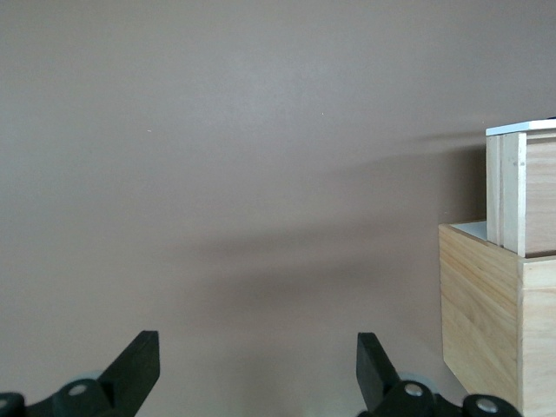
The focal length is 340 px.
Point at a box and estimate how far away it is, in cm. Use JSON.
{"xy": [522, 148], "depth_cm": 36.6}
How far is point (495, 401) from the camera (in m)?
0.094
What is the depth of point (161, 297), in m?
0.588
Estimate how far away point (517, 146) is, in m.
0.369
